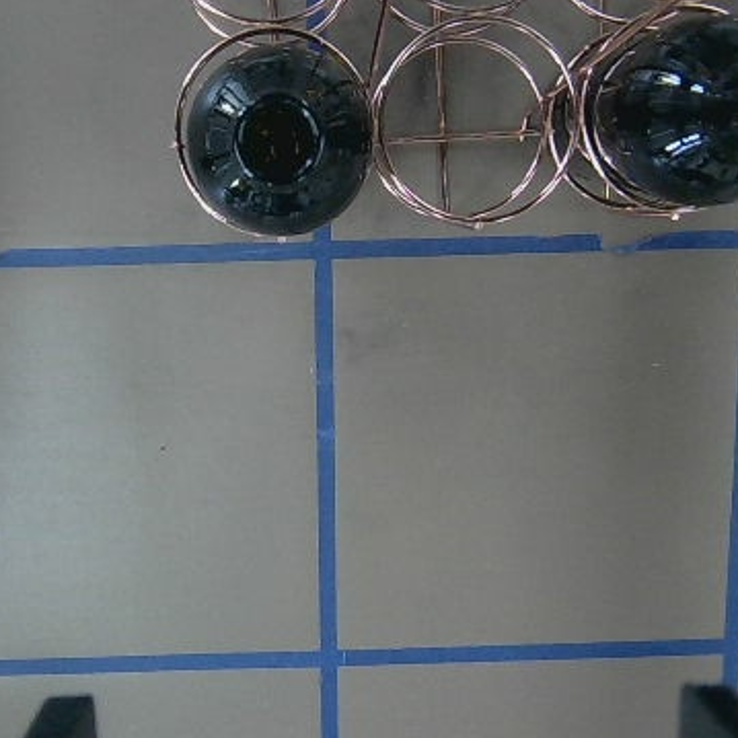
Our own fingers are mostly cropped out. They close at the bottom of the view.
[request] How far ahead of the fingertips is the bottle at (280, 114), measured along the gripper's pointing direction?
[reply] about 11.3 centimeters
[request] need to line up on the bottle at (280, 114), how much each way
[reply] left: 2.1 centimeters and up: 11.7 centimeters
